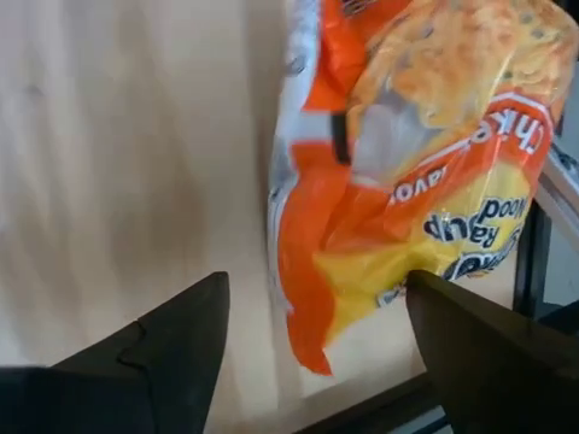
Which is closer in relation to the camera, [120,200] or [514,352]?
[514,352]

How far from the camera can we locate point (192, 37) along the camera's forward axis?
0.114 m

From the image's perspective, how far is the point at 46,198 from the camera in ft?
0.346

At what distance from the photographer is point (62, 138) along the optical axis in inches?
4.11

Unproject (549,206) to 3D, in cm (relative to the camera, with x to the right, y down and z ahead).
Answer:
(12.9, -0.5, 19.2)

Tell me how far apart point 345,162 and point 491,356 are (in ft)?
0.176

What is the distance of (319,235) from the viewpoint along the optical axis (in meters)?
0.098

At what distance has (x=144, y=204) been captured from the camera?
118 millimetres

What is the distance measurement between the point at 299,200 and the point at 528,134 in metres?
0.077

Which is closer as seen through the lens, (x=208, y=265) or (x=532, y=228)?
(x=208, y=265)

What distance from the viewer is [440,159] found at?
10.6 cm

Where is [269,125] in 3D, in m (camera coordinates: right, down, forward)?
(-0.007, -0.030, 0.131)

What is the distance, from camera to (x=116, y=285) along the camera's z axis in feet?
0.389

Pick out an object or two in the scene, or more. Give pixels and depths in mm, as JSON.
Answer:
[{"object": "orange ramen packet", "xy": [420, 157], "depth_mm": 105}]

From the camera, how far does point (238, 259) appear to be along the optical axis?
136 millimetres

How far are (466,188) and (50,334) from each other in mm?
127

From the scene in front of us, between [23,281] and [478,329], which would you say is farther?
[23,281]

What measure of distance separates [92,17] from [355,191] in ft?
0.270
